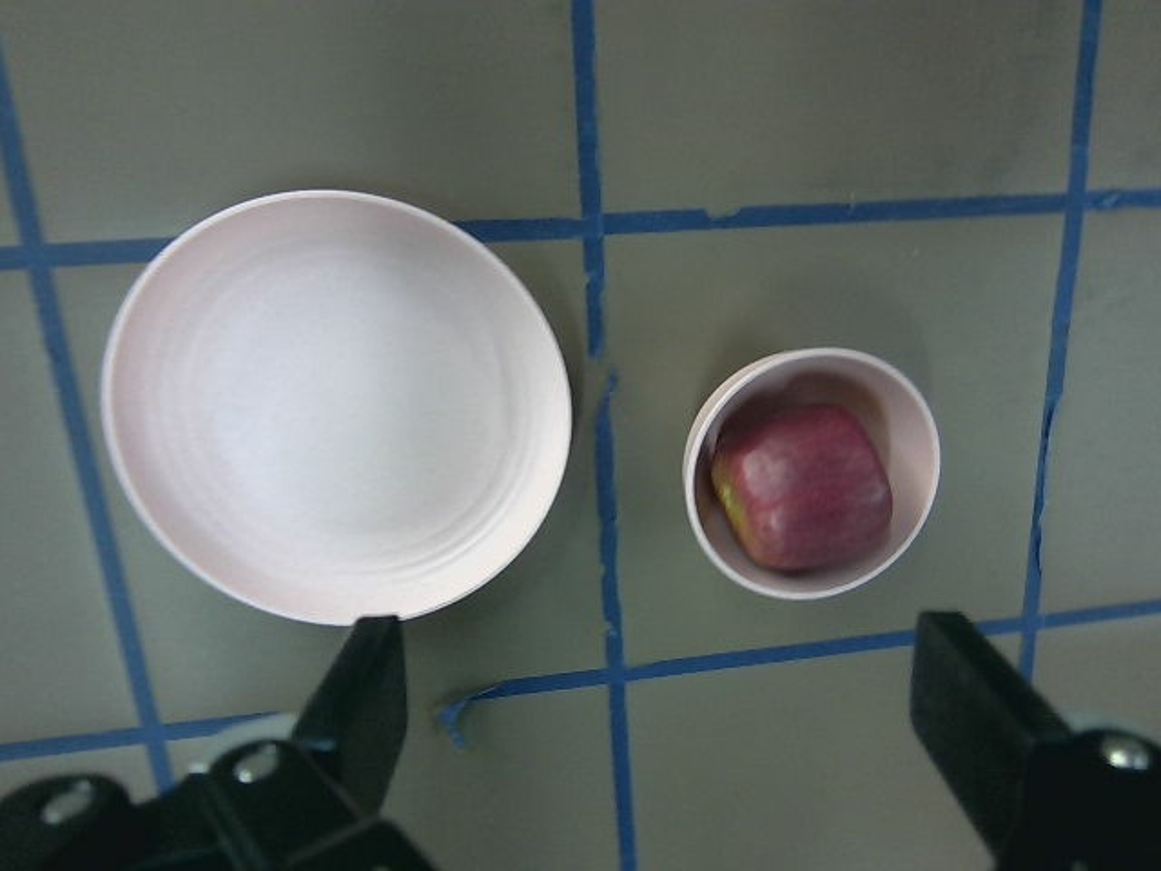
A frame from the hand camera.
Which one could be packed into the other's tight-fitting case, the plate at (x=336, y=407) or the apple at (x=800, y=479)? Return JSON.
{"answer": "the apple"}
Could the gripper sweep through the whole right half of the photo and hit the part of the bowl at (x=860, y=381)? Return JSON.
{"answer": "yes"}
